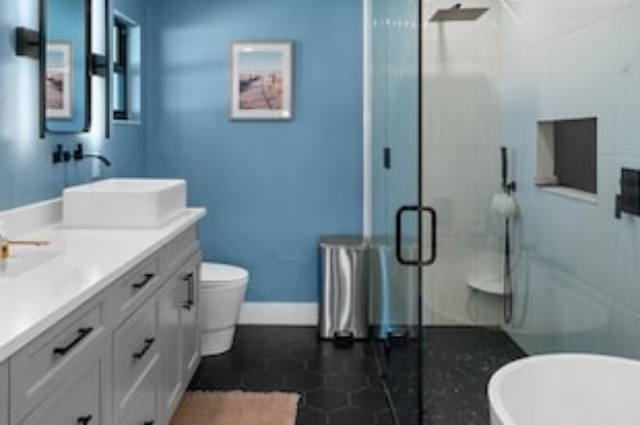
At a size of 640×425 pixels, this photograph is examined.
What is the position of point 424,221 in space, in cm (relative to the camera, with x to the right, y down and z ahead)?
(39, 2, 217)

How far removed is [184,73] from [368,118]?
131 cm

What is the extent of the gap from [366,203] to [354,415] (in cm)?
152

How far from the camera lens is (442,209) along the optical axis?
2165 mm

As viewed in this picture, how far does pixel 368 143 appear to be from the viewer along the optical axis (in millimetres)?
3795

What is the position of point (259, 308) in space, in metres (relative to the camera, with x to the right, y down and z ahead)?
(-0.43, 0.63, 3.97)

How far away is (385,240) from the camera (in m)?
3.11

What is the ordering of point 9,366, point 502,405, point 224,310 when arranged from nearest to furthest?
point 9,366, point 502,405, point 224,310

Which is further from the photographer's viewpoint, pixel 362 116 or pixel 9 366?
pixel 362 116

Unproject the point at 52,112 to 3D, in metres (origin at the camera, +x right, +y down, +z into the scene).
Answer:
(-1.18, -0.45, 2.41)

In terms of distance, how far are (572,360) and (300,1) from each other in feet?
9.31

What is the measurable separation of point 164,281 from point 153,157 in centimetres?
174

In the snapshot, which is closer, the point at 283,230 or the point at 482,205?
the point at 482,205

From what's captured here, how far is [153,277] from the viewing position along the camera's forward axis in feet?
7.12

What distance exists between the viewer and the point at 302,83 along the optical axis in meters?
3.80

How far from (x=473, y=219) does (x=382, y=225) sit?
3.32 ft

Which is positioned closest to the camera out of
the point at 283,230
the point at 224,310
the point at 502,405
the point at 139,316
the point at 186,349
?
the point at 502,405

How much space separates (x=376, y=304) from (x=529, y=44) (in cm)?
185

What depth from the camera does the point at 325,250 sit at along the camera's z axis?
3.61 metres

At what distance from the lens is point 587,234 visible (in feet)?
7.25

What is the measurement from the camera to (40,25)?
88.1 inches

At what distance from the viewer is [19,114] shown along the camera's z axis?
2.16 metres
